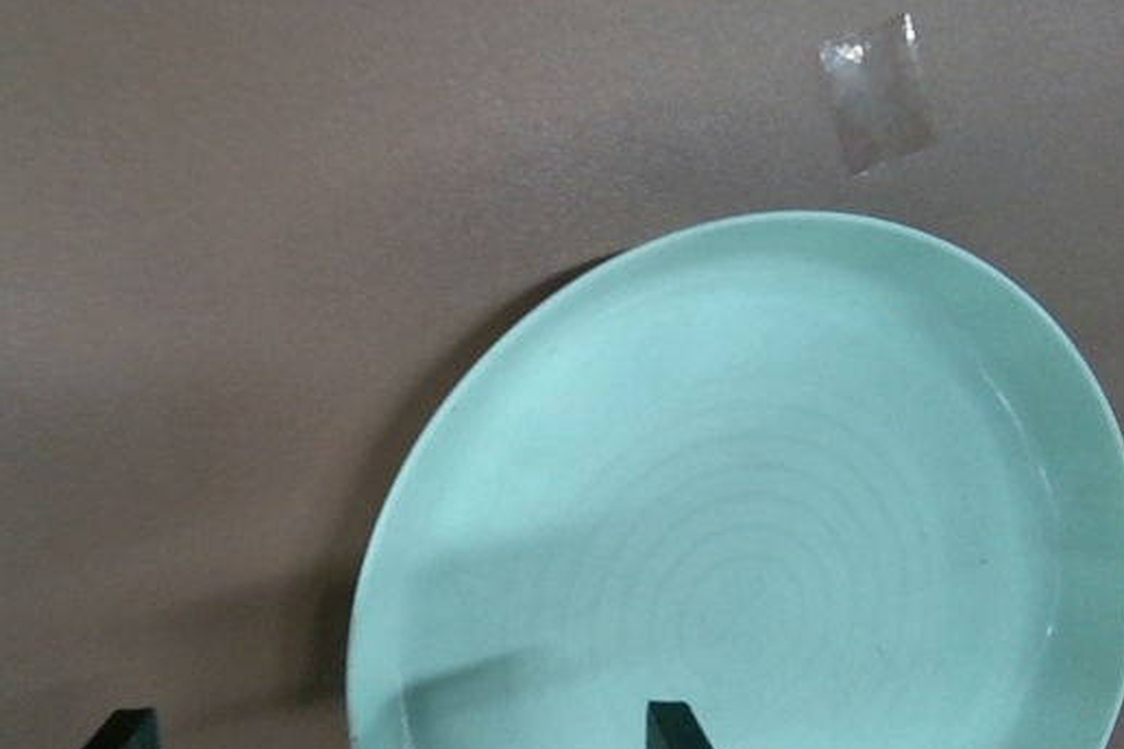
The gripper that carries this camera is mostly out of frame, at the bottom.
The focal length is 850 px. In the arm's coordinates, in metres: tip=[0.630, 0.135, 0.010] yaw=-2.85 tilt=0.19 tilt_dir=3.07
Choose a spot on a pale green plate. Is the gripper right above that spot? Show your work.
Pale green plate: pixel (789, 477)
Going straight down, the gripper lands at: (399, 691)
Error right in the picture ≈ 0.090 m
Error up in the picture ≈ 0.040 m
Picture right, in the arm's axes = (cos(yaw), sin(yaw)) = (cos(-2.85), sin(-2.85)) = (-0.958, -0.287)
Picture up, in the arm's axes = (-sin(yaw), cos(yaw)) = (0.287, -0.958)
Move = error right × picture right + error up × picture up = 0.090 × (-0.958, -0.287) + 0.040 × (0.287, -0.958) = (-0.075, -0.064) m
New position = tip + move = (0.630, 0.135) + (-0.075, -0.064) = (0.555, 0.071) m
Length of the move = √((-0.075)² + (-0.064)²) = 0.099 m
Lined up (within 0.02 m)? 0.099 ≥ 0.02, so no
